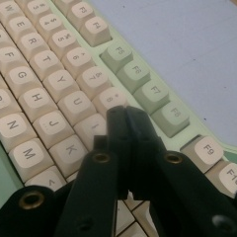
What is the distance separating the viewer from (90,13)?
0.524ft

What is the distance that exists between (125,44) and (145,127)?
8.6 centimetres

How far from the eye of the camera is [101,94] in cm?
13.0

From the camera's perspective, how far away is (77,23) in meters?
0.160

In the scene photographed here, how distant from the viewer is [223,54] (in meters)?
0.244

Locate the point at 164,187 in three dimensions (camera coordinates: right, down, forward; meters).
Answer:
(0.014, 0.021, 0.066)

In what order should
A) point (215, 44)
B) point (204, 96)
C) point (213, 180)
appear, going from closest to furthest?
point (213, 180) < point (204, 96) < point (215, 44)

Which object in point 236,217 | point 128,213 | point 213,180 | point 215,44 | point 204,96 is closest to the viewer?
point 236,217

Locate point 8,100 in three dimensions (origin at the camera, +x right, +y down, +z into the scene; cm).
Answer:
(-6.2, -1.0, 11.8)

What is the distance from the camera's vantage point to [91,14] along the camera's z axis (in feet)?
0.524

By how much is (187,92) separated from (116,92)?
93 millimetres

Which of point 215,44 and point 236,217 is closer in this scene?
point 236,217

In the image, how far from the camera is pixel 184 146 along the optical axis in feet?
0.431

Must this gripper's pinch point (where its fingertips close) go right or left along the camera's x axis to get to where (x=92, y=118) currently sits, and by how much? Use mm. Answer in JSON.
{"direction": "left", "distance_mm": 18}

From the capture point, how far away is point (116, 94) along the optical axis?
132mm

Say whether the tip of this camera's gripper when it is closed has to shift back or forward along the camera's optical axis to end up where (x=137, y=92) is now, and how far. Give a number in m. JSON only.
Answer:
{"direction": "forward", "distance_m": 0.027}

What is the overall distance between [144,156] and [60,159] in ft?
0.167

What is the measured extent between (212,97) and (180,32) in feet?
0.289

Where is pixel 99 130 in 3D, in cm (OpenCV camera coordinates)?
(-1.1, 0.7, 12.1)

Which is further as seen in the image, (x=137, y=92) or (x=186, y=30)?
(x=186, y=30)

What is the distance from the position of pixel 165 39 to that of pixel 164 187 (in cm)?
20.1

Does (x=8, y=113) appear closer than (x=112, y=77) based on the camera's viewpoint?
Yes

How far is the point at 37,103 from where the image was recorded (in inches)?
4.76

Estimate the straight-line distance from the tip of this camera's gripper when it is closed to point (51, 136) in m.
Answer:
0.039

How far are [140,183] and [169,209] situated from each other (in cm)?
1.8

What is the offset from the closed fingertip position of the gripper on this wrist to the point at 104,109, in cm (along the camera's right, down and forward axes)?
(-1.1, -1.1, 1.5)

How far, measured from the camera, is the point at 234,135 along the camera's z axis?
18.8cm
